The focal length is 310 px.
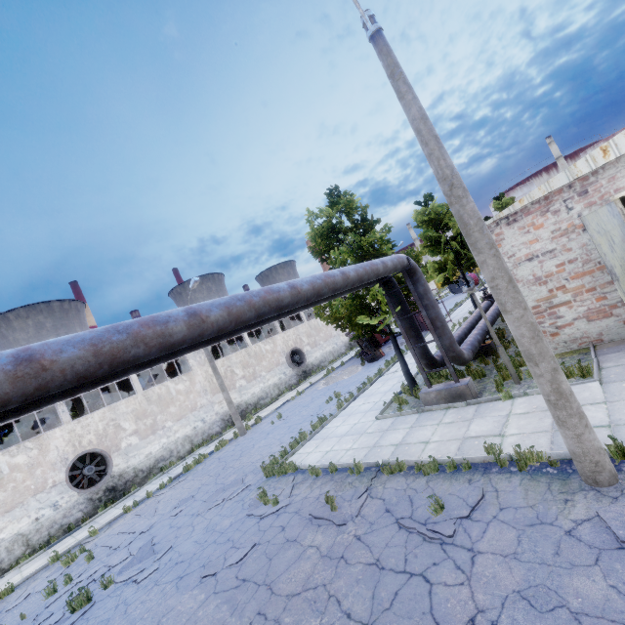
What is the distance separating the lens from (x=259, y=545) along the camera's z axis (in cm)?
772

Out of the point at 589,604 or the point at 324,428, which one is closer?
the point at 589,604

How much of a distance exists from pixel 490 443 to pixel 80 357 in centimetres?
833

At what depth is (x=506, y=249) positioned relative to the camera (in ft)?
35.5

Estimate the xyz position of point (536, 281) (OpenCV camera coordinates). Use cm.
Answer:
(755, -104, 1052)

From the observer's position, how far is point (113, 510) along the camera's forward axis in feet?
55.7

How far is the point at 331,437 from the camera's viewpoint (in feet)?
41.4

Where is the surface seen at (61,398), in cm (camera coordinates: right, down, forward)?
(-334, 115, 416)

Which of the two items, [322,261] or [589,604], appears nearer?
[589,604]

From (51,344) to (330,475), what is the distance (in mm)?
8459

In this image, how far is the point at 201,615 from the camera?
6.28m

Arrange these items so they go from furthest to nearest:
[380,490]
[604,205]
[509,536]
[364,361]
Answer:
[364,361] > [604,205] > [380,490] > [509,536]

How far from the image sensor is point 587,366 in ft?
26.9

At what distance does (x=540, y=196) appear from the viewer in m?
9.73

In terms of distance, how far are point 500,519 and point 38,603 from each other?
14.3 m

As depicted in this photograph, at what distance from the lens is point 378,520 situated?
6625mm

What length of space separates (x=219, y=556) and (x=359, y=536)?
411 centimetres

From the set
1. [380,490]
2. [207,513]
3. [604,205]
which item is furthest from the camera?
[207,513]

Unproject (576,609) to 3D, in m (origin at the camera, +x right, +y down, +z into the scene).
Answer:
(3.07, 3.46, 3.63)

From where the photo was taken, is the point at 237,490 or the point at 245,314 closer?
the point at 245,314

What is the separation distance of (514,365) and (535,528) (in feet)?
23.5

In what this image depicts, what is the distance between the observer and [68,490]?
675 inches

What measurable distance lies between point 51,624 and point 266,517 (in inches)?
250
